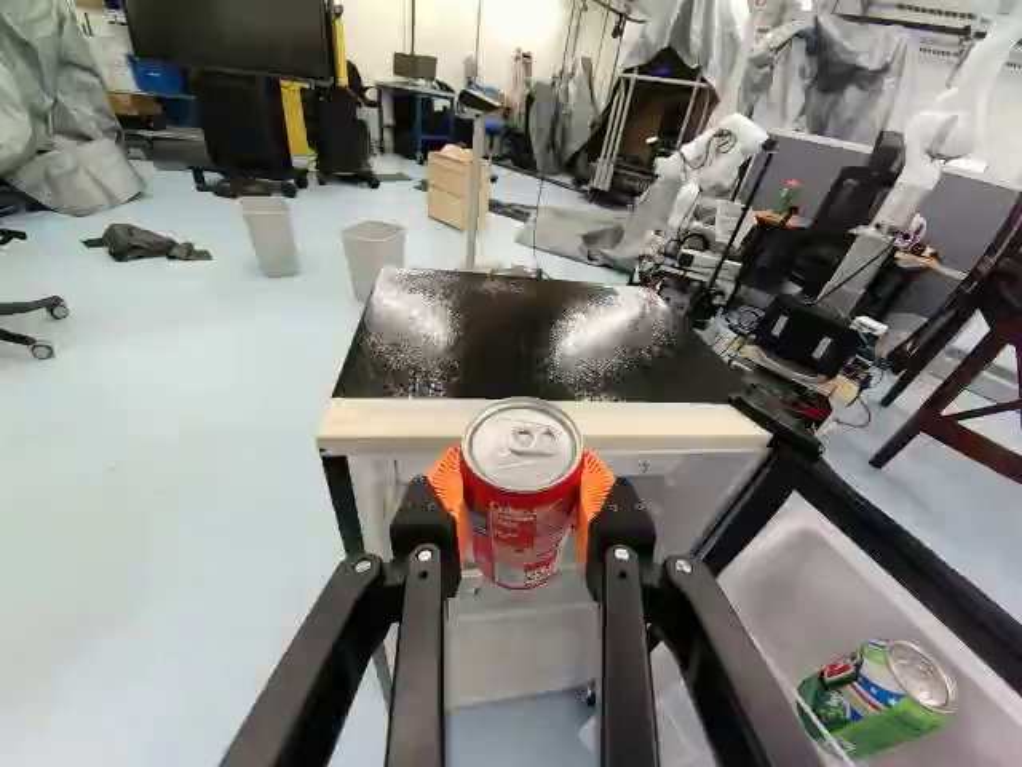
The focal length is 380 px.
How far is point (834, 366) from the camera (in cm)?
138.2
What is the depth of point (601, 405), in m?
0.396
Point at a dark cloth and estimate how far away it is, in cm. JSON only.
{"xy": [130, 243], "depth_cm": 216.2}
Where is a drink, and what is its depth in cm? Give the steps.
Location: (879, 699)
Opposite edges: (826, 727), (939, 665)
Size in the image = sqrt((939 - 826)**2 + (727 - 665)**2) = 129 px
Actual size ~ 10.1 cm
Depth = focal length * actual size / size in the image = 380 * 10.1 / 129 = 29.8 cm
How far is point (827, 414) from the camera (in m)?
1.469
